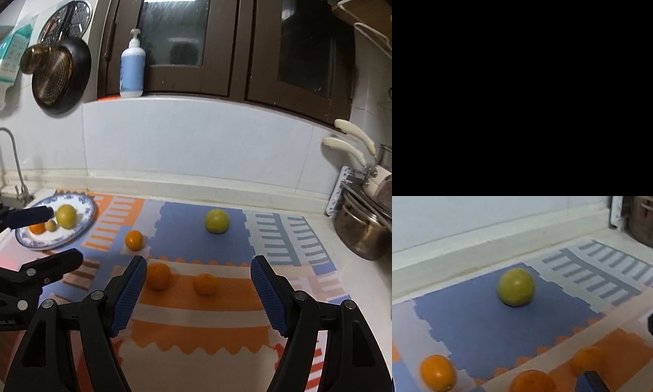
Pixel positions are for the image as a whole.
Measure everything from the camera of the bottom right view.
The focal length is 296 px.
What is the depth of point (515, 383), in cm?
23.7
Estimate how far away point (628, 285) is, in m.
0.409
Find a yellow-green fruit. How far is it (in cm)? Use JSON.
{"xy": [516, 286], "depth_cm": 36.3}
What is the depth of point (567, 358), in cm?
29.6
